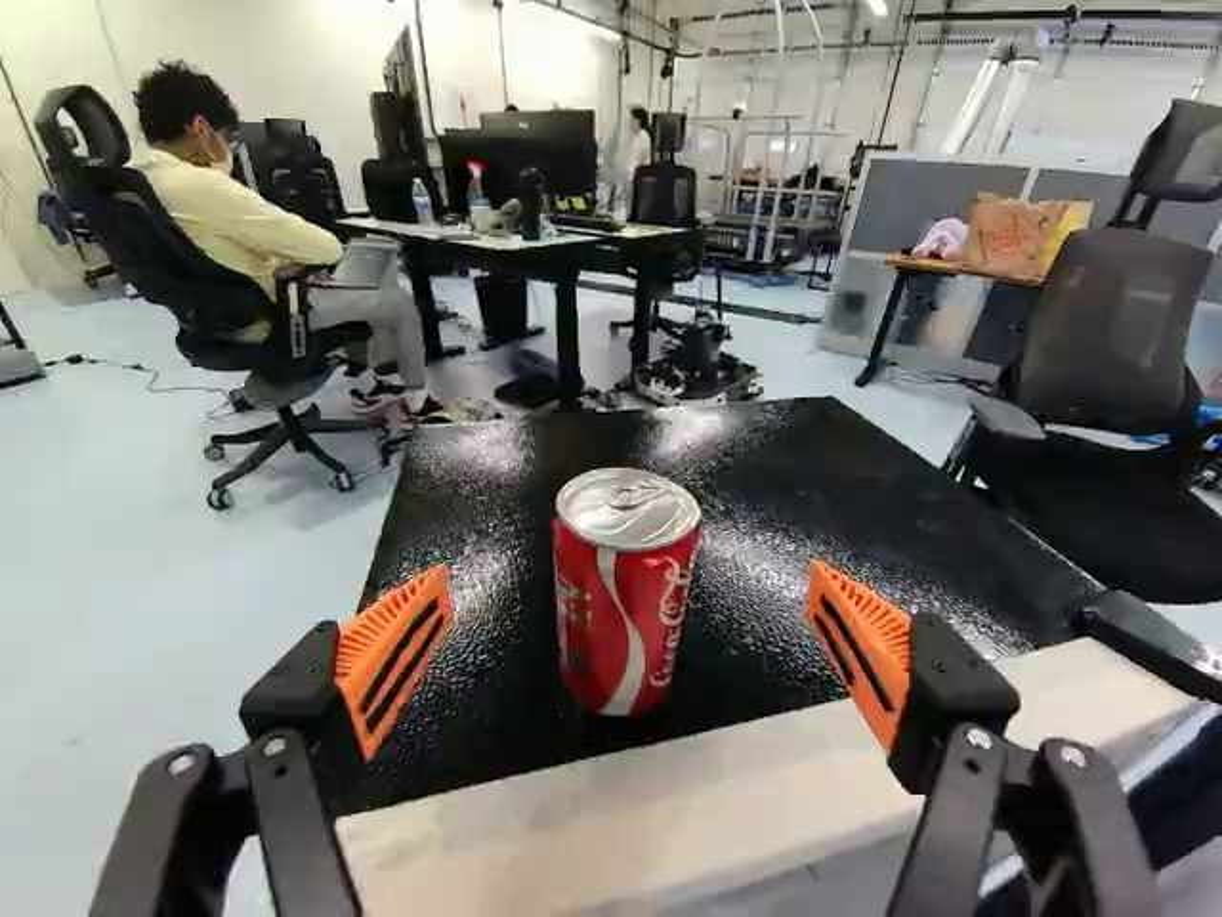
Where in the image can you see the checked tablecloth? The camera can't see the checked tablecloth from here.
length the red drink can please
Tell me briefly. It's 4.4 inches long.
